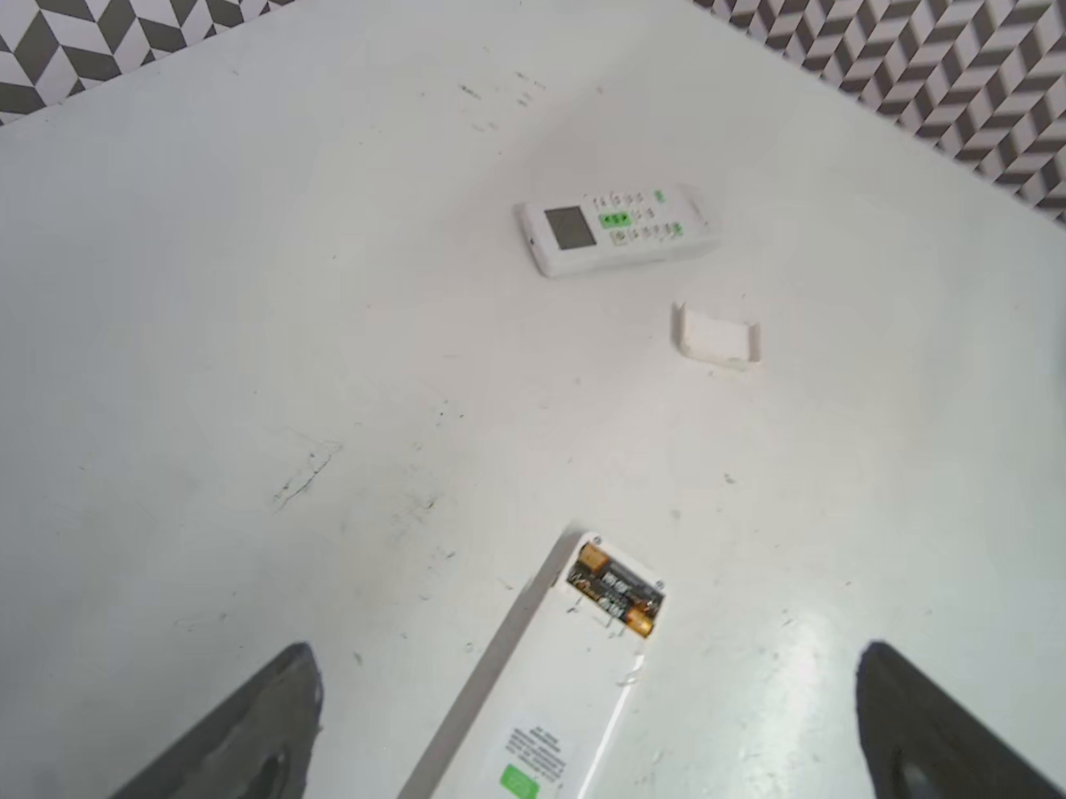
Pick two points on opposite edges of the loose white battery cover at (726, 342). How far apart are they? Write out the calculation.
True size ≈ 6.3 cm
Opposite edges: (672, 326), (760, 352)
Size in the image = √((760 - 672)² + (352 - 326)²) = 92 px
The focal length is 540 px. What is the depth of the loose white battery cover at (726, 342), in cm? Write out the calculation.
Distance from the camera = focal length · true size / size in the image = 540 · 6.3 / 92 = 37.0 cm
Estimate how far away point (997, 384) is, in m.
0.41
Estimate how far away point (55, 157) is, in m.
0.33
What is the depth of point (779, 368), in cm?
36.8
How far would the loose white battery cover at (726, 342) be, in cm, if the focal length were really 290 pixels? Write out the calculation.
Distance from the camera = focal length · true size / size in the image = 290 · 6.3 / 92 = 19.9 cm
